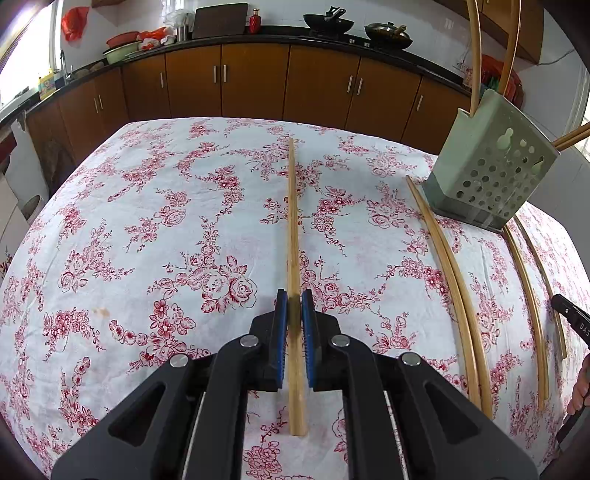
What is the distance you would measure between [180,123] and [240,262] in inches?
9.95

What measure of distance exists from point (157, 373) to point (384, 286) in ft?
0.45

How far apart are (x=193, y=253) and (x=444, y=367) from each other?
182mm

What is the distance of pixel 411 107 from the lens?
3.421ft

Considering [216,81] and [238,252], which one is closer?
[238,252]

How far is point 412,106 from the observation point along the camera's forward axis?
103.7cm

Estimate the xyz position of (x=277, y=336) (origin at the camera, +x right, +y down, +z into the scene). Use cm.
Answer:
(-0.6, 3.5, 7.8)

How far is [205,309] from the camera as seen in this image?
118mm

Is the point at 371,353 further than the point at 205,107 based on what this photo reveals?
No

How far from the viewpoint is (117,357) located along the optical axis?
8.7cm

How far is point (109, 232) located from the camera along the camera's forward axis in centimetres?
13.8

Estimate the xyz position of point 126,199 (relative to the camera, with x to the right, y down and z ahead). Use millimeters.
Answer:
(-153, -37, 163)

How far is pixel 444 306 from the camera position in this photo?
134 millimetres

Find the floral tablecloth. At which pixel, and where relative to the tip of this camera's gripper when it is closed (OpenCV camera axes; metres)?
(147, 221), offset (-0.115, -0.049, 0.021)

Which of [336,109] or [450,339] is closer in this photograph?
[450,339]

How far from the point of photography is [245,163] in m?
0.21

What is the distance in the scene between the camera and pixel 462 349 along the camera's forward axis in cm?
11.2

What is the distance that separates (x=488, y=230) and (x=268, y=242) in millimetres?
258
